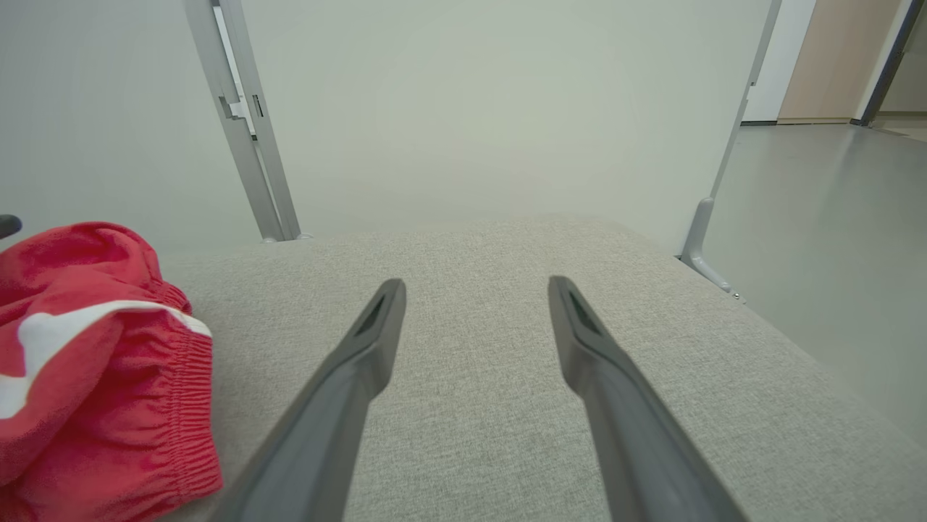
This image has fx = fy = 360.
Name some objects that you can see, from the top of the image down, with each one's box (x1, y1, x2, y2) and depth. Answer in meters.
white partition panel: [243, 0, 770, 253], 0.653 m
white partition panel: [0, 0, 261, 252], 0.561 m

